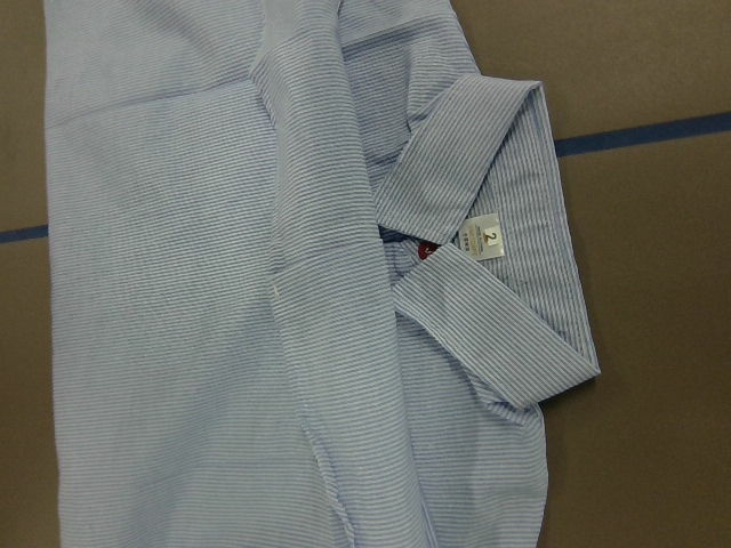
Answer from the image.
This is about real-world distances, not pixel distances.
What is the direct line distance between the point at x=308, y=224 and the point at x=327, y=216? Approx. 1.4cm.
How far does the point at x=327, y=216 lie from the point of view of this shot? Approx. 30.6cm.
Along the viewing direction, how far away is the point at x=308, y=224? Approx. 31.2cm.
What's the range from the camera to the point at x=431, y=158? Approx. 30.9cm.
